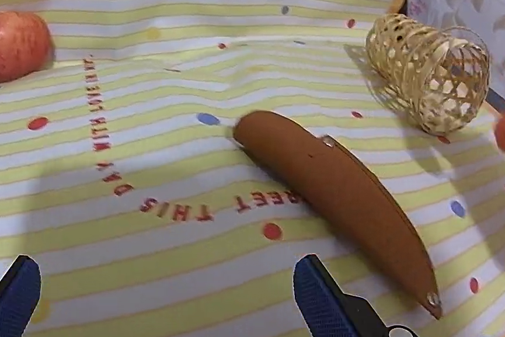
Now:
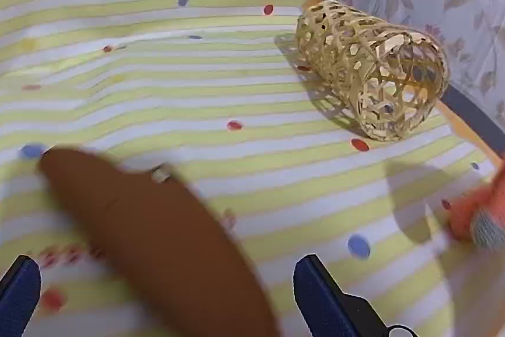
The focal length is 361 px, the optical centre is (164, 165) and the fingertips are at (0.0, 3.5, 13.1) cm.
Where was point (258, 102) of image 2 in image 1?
[358, 98]
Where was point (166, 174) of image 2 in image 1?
[331, 143]
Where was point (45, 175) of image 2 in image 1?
[233, 138]
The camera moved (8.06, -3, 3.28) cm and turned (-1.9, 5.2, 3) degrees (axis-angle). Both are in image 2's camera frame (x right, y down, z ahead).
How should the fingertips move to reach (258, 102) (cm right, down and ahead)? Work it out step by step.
Same point in image 1: (358, 98)
Lens distortion: too large to triangulate
Depth by eye ≈ 26.3 cm
Right of the camera ≈ 7.1 cm
Down from the camera ≈ -4.7 cm
Offset = (right, down, depth) - fingertips = (7.1, -4.7, 26.3) - (0.0, 3.5, 13.1) = (7.1, -8.2, 13.2) cm
Between the fingers? no
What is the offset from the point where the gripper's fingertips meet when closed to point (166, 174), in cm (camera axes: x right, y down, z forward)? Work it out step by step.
Same point in image 1: (331, 143)
Lens distortion: too large to triangulate
Depth by eye ≈ 16.8 cm
Right of the camera = (x - centre x) · depth / focal length = (166 - 164) · 16.8 / 361 = 0.1 cm
Down from the camera = (y - centre y) · depth / focal length = (174 - 165) · 16.8 / 361 = 0.4 cm
Offset = (right, down, depth) - fingertips = (0.1, 0.4, 16.8) - (0.0, 3.5, 13.1) = (0.1, -3.1, 3.7) cm
Between the fingers? no
